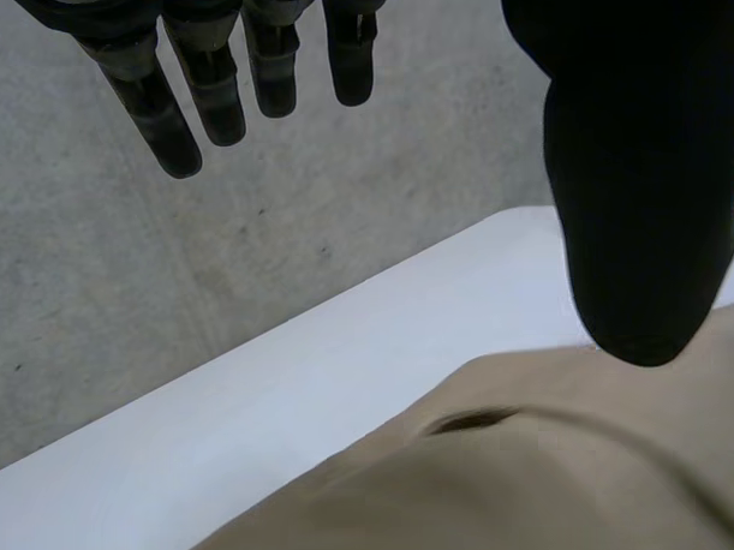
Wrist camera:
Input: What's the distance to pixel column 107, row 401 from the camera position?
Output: 594 millimetres
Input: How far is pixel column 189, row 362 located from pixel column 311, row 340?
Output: 177 millimetres
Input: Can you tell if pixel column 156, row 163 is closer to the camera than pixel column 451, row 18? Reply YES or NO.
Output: YES
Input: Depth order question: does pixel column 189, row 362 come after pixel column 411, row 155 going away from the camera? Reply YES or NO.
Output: NO
